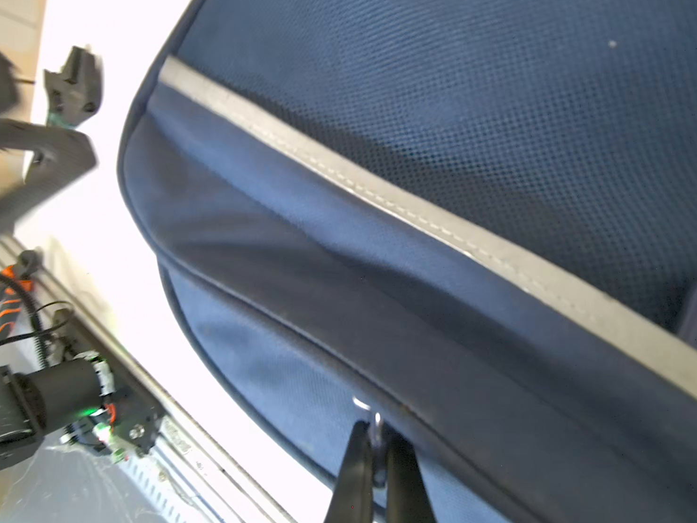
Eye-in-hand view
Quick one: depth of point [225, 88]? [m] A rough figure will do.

Estimated at 0.11 m.

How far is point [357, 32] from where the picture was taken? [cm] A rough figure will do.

Roughly 9 cm.

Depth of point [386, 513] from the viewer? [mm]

61 mm.

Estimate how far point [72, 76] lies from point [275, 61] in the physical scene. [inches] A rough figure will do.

Close to 15 in.

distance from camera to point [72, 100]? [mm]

I'd estimate 366 mm.

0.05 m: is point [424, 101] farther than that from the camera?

yes

